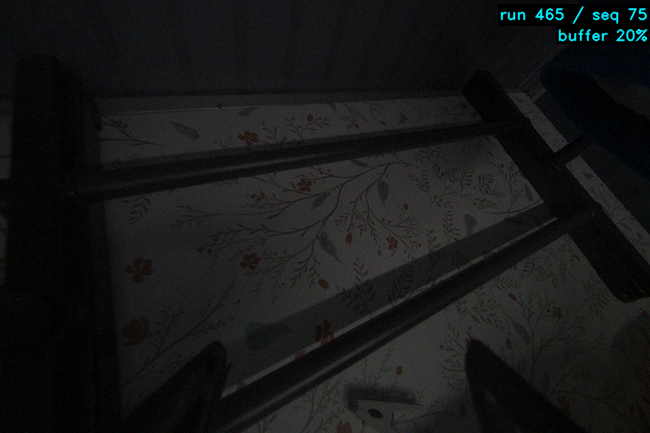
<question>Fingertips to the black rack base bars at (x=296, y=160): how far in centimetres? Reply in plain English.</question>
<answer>Distance from the claw tips to the black rack base bars at (x=296, y=160) is estimated at 16.8 centimeters.</answer>
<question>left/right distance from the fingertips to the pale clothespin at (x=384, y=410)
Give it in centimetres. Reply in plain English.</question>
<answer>The left-right offset of the pale clothespin at (x=384, y=410) with respect to the end effector is 3.0 centimeters right.</answer>
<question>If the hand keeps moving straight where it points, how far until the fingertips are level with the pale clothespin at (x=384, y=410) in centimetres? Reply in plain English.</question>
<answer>Looking down the gripper's axis, the fingertips are behind the pale clothespin at (x=384, y=410) by 3.6 centimeters.</answer>
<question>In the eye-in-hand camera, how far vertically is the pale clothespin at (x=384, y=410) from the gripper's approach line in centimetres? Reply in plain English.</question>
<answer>Seen from the wrist camera, the pale clothespin at (x=384, y=410) sits off the gripper axis vertically, at 11.0 centimeters down.</answer>
